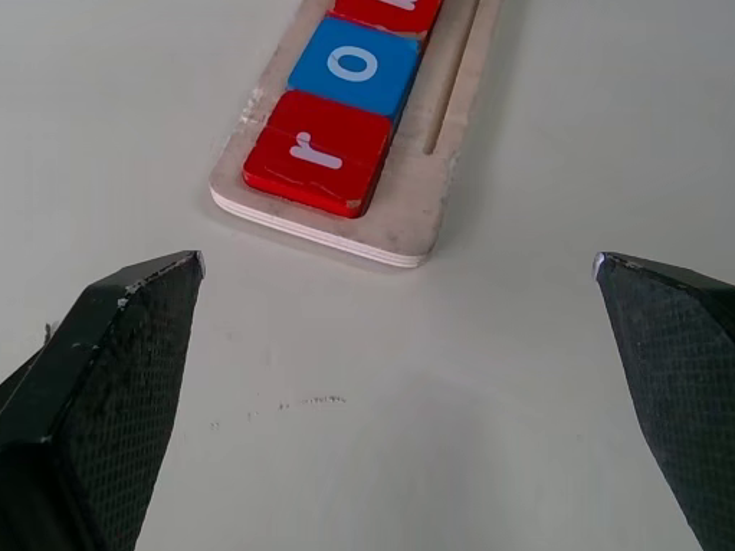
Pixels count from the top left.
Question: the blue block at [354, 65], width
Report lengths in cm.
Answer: 3.0 centimeters

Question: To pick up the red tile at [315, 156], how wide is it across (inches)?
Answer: 1.2 inches

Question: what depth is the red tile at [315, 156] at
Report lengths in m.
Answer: 0.141 meters

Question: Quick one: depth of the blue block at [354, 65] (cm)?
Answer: 15.6 centimeters

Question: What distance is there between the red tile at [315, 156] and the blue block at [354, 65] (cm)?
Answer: 3.2 centimeters

